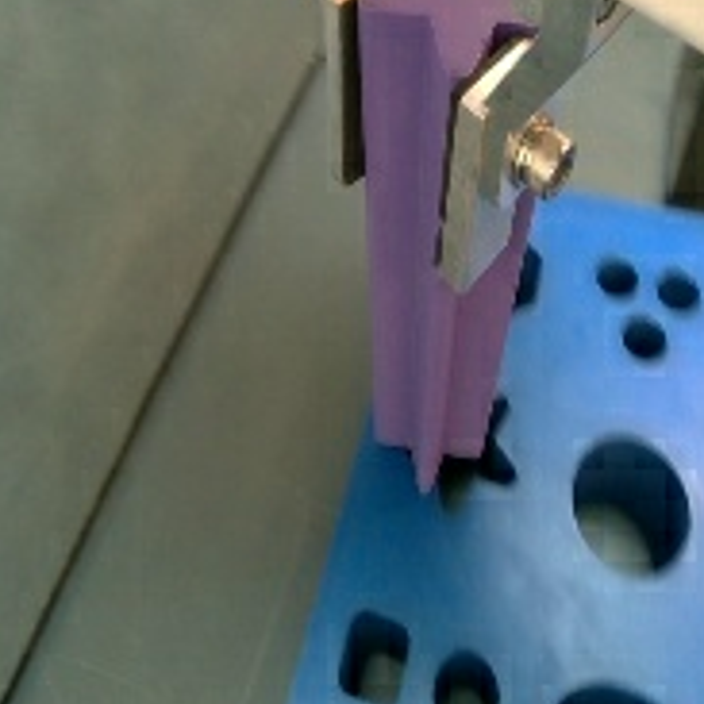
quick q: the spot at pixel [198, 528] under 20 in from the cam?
yes
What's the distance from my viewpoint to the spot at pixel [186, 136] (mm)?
364 mm
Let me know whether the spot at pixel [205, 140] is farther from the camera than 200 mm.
yes
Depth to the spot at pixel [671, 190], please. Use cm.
32.3 cm
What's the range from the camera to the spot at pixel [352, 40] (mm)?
135 mm
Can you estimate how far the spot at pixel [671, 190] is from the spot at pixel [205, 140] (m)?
0.275 m
